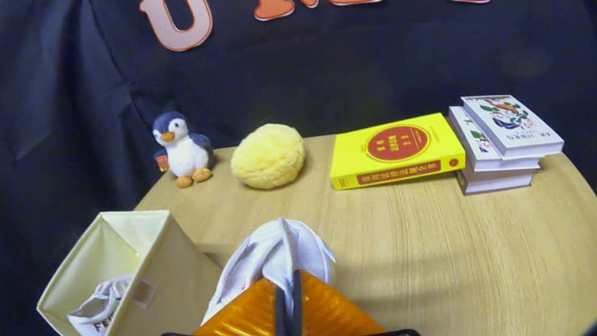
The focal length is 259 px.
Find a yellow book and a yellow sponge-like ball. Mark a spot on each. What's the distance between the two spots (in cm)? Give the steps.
Yellow book: at (396, 150), depth ≈ 47.5 cm
Yellow sponge-like ball: at (267, 157), depth ≈ 53.4 cm
Offset across the image ≈ 25.3 cm
Depth offset = 53.4 - 47.5 = 5.9 cm
Total distance = sqrt(offset across the image^2 + depth offset^2) = sqrt(25.3^2 + 5.9^2) = 26.0 cm
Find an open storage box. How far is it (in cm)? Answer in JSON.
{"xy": [168, 265], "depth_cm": 29.0}
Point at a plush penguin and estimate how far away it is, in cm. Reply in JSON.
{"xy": [182, 148], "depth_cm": 65.9}
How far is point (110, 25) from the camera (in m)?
0.73
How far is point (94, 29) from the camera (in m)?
0.72
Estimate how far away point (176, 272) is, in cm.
30.2
